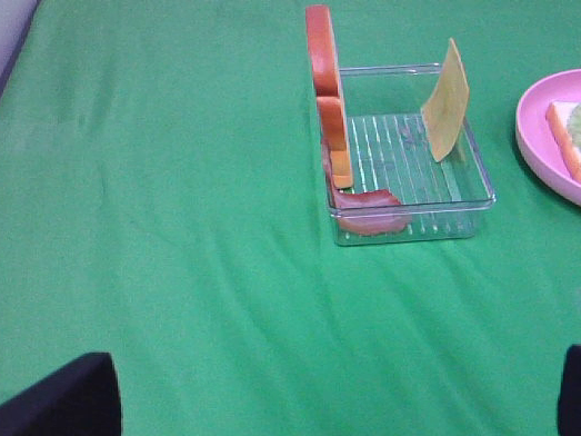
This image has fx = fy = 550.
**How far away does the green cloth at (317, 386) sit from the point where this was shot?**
38cm

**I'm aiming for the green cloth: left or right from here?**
left

